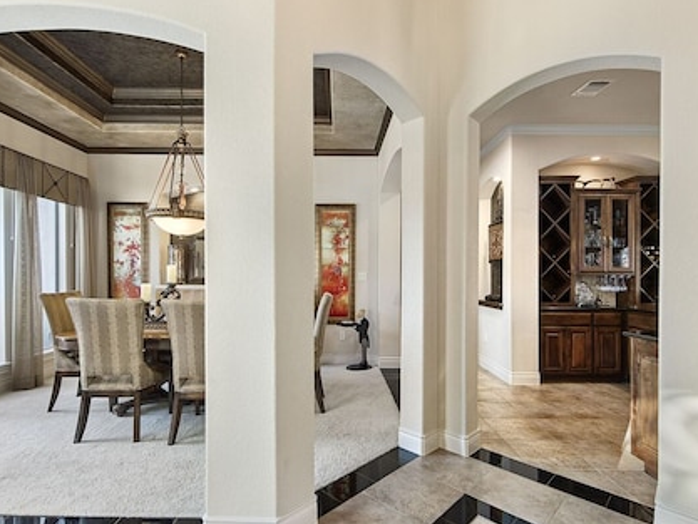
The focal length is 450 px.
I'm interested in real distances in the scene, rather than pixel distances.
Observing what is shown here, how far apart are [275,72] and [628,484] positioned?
2.98 meters

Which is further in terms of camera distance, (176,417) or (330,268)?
(330,268)

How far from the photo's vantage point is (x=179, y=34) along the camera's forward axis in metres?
2.22

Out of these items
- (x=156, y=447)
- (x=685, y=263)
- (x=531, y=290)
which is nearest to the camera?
(x=685, y=263)

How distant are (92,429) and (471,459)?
9.54ft

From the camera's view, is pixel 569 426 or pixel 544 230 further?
pixel 544 230

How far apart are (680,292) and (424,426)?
175 cm

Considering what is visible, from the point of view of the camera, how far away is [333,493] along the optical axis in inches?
101

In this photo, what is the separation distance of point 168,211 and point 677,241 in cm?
362

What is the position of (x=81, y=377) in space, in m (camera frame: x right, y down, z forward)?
(-1.95, 0.85, 3.42)

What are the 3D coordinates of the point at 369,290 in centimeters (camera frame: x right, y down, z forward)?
(30, 40, 633)

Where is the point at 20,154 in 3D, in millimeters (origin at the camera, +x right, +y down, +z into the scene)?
(-3480, -1139, 5046)

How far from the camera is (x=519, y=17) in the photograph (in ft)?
9.00

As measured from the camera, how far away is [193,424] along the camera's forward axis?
3.77 meters

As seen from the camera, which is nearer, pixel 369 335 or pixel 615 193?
pixel 615 193

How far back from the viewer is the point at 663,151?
2154 millimetres

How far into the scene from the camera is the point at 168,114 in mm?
5420

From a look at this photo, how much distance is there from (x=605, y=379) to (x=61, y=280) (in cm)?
667

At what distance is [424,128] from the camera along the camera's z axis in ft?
10.2

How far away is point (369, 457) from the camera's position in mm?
3035

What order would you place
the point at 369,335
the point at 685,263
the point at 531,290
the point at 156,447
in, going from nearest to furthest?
the point at 685,263 < the point at 156,447 < the point at 531,290 < the point at 369,335

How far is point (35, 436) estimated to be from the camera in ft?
11.6

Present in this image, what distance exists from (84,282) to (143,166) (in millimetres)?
1712
